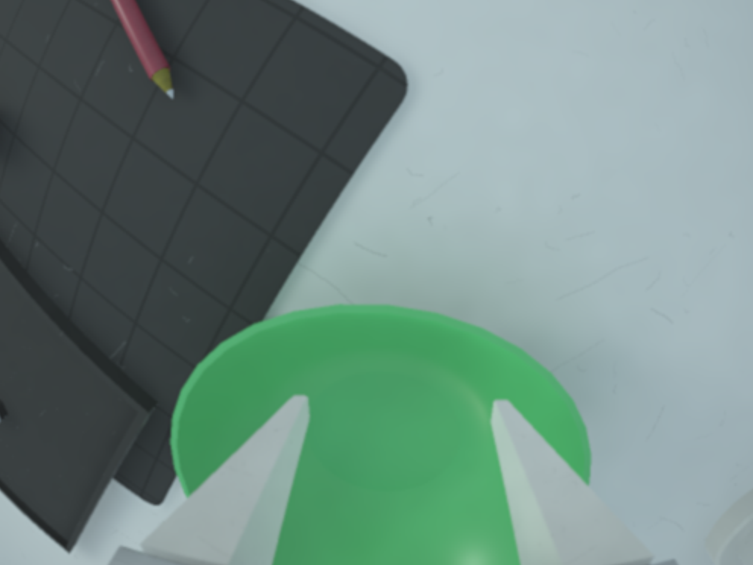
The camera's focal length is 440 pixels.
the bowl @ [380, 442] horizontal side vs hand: Left.
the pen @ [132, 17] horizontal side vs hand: Left.
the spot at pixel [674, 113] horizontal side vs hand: Right.
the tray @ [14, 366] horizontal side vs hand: Left.
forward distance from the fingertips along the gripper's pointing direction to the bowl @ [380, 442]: 3 in.
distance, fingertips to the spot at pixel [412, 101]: 5 in.
